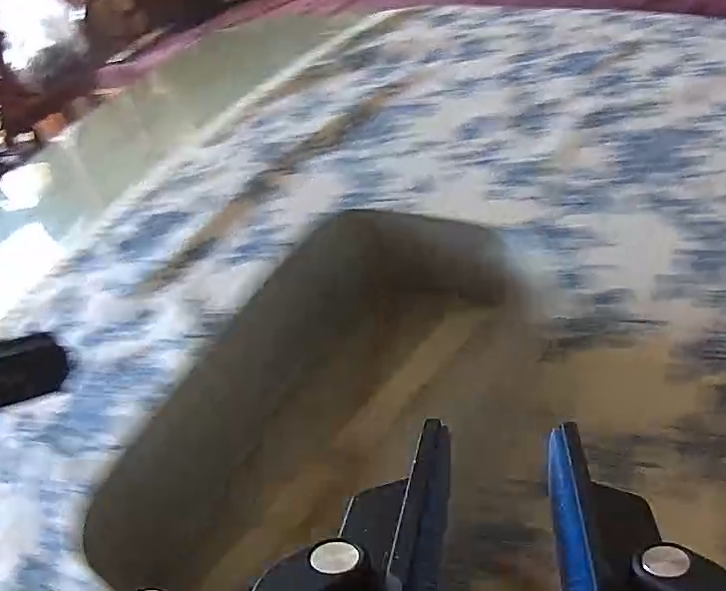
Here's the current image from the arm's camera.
**Of the surface at <108, 304> and the surface at <431, 522>, which lies nearer to the camera?**
The surface at <431, 522>.

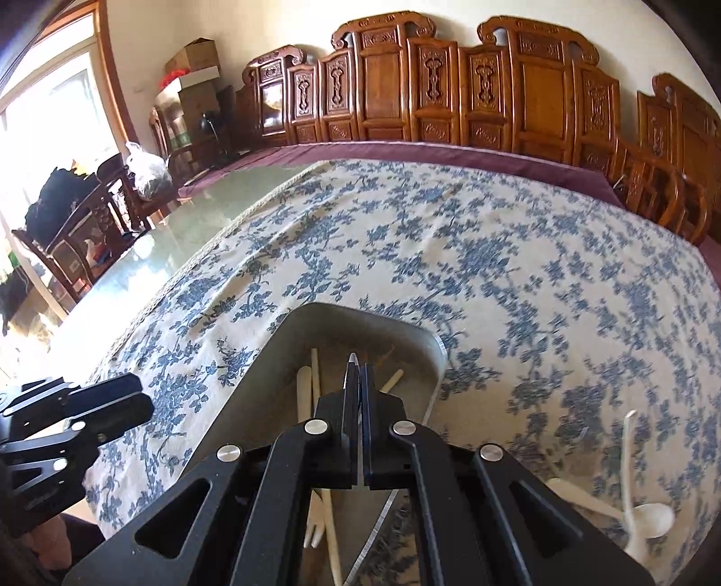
**Of the surface at <356, 276> and the surface at <231, 191>, which lies nearer to the camera?**
The surface at <356, 276>.

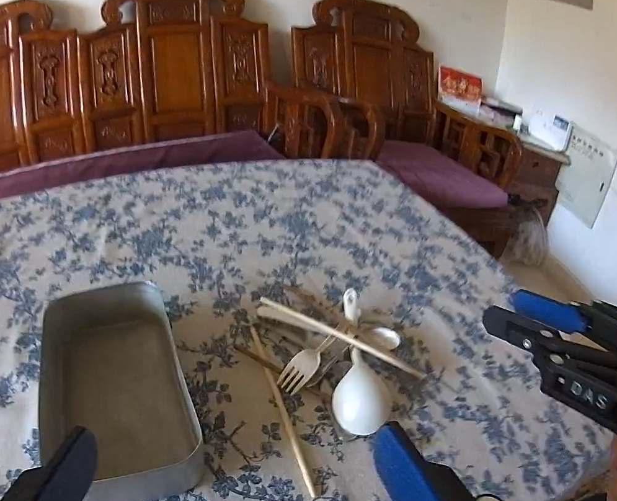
**Of the surface at <64, 394> and the surface at <349, 363>, which lies nearer to the camera?**
The surface at <64, 394>.

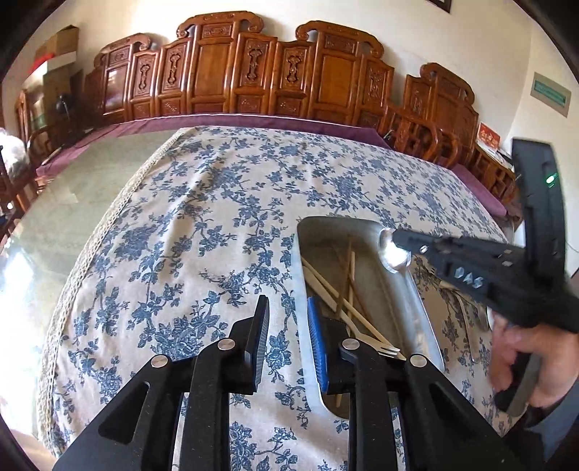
**Of the surface at <110, 237> and the surface at <126, 175>, which lies nearer to the camera?**
The surface at <110, 237>.

